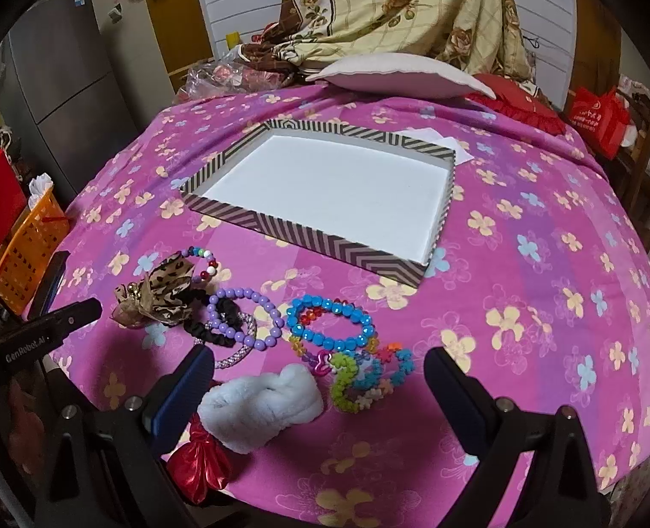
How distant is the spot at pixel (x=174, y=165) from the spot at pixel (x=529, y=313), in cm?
About 59.5 centimeters apart.

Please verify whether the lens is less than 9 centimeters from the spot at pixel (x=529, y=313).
No.

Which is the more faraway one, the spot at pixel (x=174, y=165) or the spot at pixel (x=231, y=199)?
The spot at pixel (x=174, y=165) lies farther out.

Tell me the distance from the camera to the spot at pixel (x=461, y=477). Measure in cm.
Approximately 13.0 centimeters.

